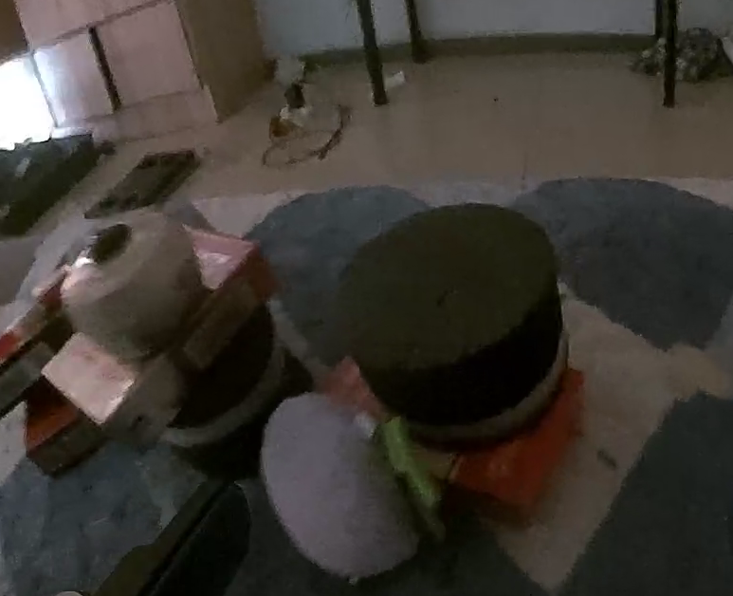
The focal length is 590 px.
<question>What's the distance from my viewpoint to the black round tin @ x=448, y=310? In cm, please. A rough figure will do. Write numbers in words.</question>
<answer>nineteen centimetres</answer>
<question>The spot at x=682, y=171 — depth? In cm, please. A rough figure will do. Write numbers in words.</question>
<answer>one hundred twenty-three centimetres</answer>
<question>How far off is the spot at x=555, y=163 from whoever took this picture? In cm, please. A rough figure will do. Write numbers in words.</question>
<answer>one hundred thirty-four centimetres</answer>
